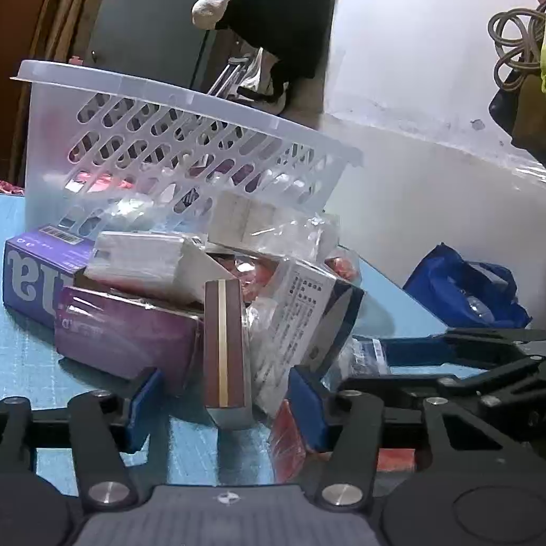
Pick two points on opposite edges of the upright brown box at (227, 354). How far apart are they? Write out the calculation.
Real span ≈ 1.6 cm
Endpoints: (203, 356), (246, 353)
Span in pixels = √((246 - 203)² + (356 - 353)²) = 43 px
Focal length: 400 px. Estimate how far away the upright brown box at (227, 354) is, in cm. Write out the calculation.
Distance from the camera = focal length · real span / span in pixels = 400 · 1.6 / 43 = 14.9 cm
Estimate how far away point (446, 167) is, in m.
0.770
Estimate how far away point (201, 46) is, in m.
2.330
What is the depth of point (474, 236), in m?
0.703
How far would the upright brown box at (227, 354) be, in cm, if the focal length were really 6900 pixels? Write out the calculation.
Distance from the camera = focal length · real span / span in pixels = 6900 · 1.6 / 43 = 256.7 cm
